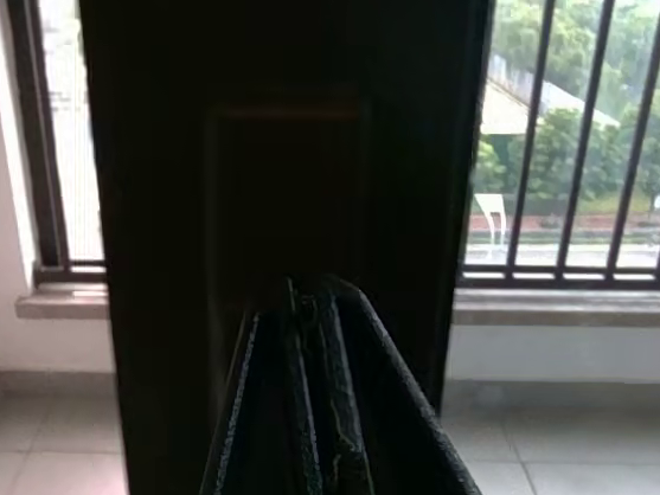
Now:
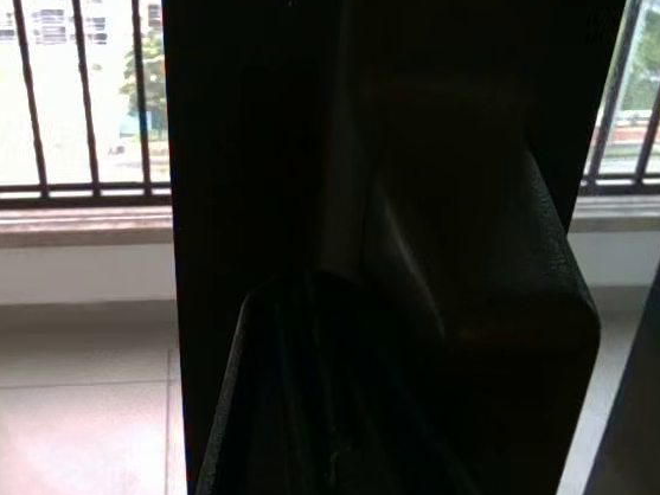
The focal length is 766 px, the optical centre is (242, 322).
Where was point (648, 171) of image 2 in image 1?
out of view
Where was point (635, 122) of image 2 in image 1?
out of view
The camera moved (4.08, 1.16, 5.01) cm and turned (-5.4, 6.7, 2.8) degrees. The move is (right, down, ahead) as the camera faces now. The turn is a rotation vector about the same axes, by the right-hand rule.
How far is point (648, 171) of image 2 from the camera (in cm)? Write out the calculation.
Match in image 1: out of view, so can't triangulate
Estimated depth ≈ 213.9 cm
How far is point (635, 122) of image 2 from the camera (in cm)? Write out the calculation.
Match in image 1: out of view, so can't triangulate
Estimated depth ≈ 210.1 cm
